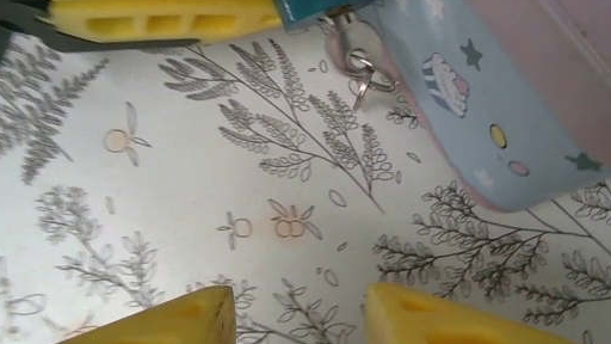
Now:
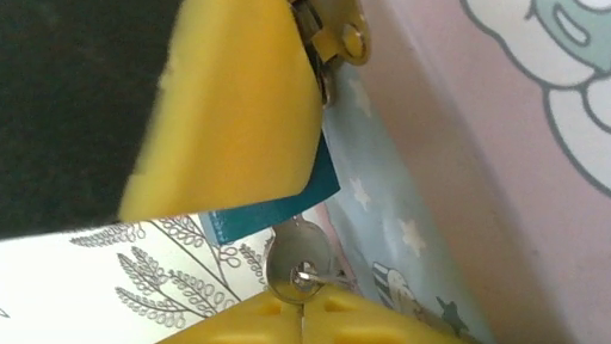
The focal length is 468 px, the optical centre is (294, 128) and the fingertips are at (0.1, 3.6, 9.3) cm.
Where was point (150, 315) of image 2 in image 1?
[244, 145]
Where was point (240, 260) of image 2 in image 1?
[308, 106]
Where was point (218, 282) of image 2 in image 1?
[292, 121]
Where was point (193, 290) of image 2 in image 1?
[274, 127]
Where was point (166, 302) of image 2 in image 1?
[254, 136]
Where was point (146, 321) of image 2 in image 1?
[240, 149]
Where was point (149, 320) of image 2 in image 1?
[243, 148]
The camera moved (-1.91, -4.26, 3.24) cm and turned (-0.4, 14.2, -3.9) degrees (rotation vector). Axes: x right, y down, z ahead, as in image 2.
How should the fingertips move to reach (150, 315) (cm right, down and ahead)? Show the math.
Match in image 1: (244, 145)
Lens distortion: small
Without the rotation = (244, 145) rotated by (0.4, -14.2, 3.9) degrees = (120, 135)
Shift in y = 135 − 315 = -180 px
Pixels from centre = 135 − 128 = 7 px
Depth = (focal length × move down − pixels from centre × move ahead) ÷ shift = (468 × (-4.26) − 7 × 3.24) ÷ (-180) = (-1993.68 − 22.68) ÷ (-180) = -2016.36 ÷ (-180) = 11.2 cm
Right of the camera = (x − centre x) × depth ÷ focal length = (150 − 294) × 11.2 ÷ 468 = -3.4 cm
Down from the camera = (y − centre y) × depth ÷ focal length = (315 − 128) × 11.2 ÷ 468 = 4.5 cm
From the fingertips = (right, down, depth) − fingertips = (-3.4, 4.5, 11.2) − (0.1, 3.6, 9.3) = (-3.5, 0.9, 1.9) cm
Would the fingertips close on that exact spot? maybe
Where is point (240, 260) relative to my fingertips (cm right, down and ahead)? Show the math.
Match in image 1: (308, 106)
Lens distortion: small
Without the rotation = (308, 106) rotated by (0.4, -14.2, 3.9) degrees = (192, 99)
Shift in y = 99 − 260 = -161 px
Pixels from centre = 99 − 128 = -29 px
Depth = (focal length × move down − pixels from centre × move ahead) ÷ shift = (468 × (-4.26) − (-29) × 3.24) ÷ (-161) = (-1993.68 − (-93.96)) ÷ (-161) = -1899.72 ÷ (-161) = 11.8 cm
Right of the camera = (x − centre x) × depth ÷ focal length = (240 − 294) × 11.8 ÷ 468 = -1.4 cm
Down from the camera = (y − centre y) × depth ÷ focal length = (260 − 128) × 11.8 ÷ 468 = 3.3 cm
From the fingertips = (right, down, depth) − fingertips = (-1.4, 3.3, 11.8) − (0.1, 3.6, 9.3) = (-1.5, -0.3, 2.5) cm
Would the fingertips close on that exact spot? no
